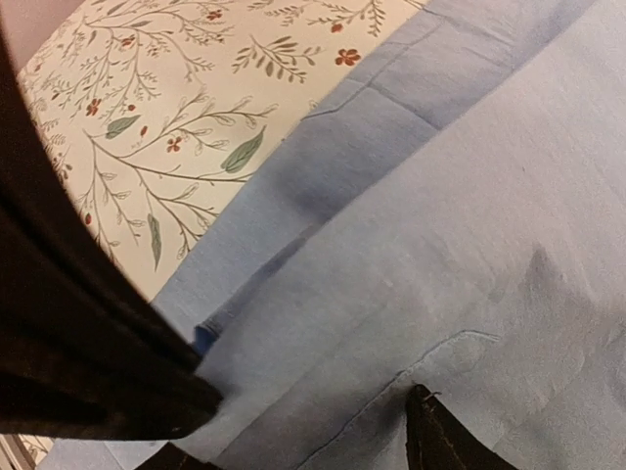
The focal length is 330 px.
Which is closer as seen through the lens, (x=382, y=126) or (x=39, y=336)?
(x=39, y=336)

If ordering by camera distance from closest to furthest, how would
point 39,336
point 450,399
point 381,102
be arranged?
point 39,336, point 450,399, point 381,102

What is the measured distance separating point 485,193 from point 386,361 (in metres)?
0.09

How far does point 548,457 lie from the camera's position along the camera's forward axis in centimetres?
10.6

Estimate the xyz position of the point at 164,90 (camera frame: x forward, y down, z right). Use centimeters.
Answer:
(20.9, -10.3, -10.8)

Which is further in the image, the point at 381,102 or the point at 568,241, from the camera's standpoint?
the point at 381,102

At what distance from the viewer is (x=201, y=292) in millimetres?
164

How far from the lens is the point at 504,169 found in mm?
141

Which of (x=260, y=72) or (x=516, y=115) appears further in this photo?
(x=260, y=72)

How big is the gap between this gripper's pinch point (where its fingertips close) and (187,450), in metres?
0.04

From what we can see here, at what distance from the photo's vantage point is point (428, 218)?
0.452 ft

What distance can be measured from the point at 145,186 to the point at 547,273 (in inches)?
8.87

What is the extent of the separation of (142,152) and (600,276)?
27.4cm

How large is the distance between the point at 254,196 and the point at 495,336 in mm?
131

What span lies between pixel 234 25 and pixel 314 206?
0.545ft

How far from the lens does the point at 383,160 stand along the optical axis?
0.557 feet

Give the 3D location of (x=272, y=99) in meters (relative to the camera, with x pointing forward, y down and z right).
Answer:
(0.191, -0.082, -0.026)

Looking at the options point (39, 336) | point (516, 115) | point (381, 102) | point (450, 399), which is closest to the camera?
point (39, 336)

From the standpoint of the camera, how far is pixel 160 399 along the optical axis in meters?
0.04

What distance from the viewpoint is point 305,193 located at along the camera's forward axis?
16.6 cm

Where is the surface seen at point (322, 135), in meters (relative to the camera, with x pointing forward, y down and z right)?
(0.176, -0.053, 0.004)

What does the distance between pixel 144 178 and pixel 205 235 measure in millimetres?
65

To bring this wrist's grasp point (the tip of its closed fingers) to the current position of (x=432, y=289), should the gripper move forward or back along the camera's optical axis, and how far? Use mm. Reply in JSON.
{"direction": "forward", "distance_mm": 34}

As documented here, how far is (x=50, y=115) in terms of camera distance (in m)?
0.23

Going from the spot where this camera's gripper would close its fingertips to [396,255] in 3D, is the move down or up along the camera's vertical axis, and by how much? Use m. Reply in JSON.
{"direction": "up", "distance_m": 0.043}

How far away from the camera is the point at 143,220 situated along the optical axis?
18.3 centimetres

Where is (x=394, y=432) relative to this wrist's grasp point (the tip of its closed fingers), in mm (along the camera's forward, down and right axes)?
(21, 27, 30)
